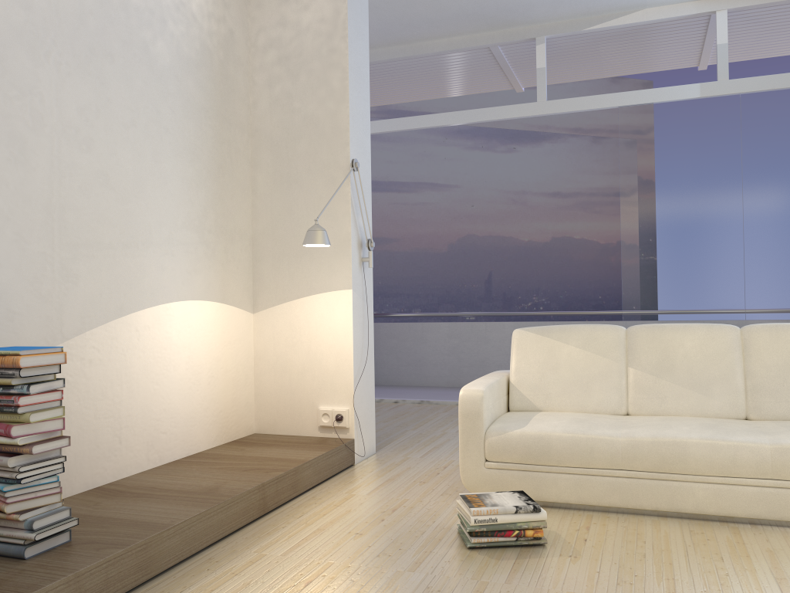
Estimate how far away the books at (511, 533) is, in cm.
287.8
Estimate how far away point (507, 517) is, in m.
2.86
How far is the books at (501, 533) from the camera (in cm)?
287.9
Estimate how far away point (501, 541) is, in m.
2.87
